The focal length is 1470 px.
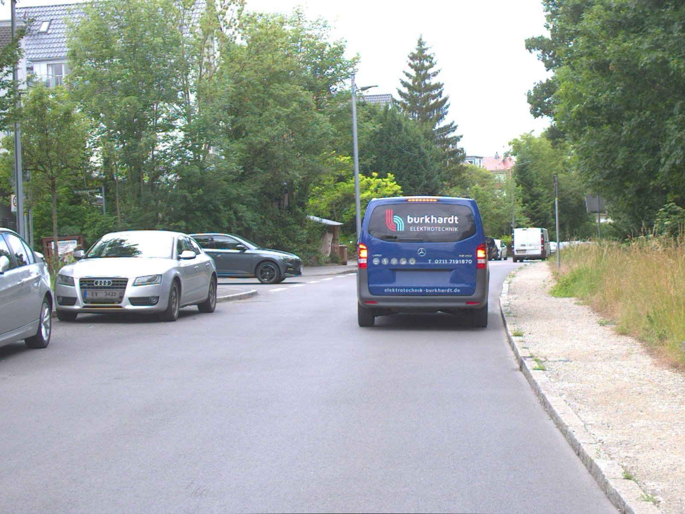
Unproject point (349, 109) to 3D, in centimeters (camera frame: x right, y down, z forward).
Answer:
(28, -587, 5887)

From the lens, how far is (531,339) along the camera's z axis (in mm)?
17564

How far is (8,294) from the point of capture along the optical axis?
15028 mm

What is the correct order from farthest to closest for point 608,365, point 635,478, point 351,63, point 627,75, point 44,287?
point 351,63 → point 627,75 → point 44,287 → point 608,365 → point 635,478

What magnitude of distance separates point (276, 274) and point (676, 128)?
12.0m

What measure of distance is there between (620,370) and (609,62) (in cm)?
2273

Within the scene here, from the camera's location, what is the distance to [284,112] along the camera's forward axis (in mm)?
54349

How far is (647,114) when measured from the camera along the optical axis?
38.8 metres

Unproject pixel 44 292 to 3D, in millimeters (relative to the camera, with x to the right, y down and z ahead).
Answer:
(-3306, 389, 16307)

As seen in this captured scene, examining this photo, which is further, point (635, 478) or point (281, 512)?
point (635, 478)

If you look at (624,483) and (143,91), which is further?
(143,91)

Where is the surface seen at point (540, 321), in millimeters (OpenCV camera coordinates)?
(2880, 933, 21364)

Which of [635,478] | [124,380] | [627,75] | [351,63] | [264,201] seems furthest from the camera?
[351,63]

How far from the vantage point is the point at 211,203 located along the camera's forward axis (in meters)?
51.8

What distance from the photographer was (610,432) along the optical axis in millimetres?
10273

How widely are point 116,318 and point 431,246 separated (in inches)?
236

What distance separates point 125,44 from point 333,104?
12.1 m

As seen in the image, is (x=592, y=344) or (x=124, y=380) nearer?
(x=124, y=380)

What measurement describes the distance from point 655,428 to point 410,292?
9798 mm

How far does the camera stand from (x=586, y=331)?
754 inches

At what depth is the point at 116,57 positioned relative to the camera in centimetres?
5145

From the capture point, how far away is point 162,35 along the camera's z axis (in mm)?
50409

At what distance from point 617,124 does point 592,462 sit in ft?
98.6
